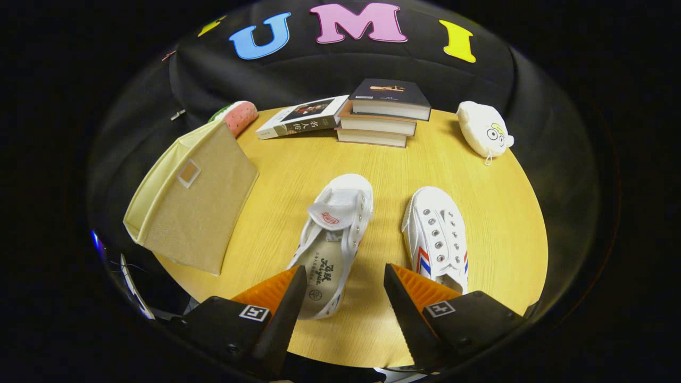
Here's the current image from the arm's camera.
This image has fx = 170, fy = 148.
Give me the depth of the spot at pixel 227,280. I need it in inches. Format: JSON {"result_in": 9.1}
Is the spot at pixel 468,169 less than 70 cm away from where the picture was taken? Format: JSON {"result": true}
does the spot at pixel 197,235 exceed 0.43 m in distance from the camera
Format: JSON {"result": false}
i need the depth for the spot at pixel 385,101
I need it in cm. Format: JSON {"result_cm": 29.3}
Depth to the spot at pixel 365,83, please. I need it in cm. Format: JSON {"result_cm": 39.3}
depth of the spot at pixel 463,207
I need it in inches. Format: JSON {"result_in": 10.2}
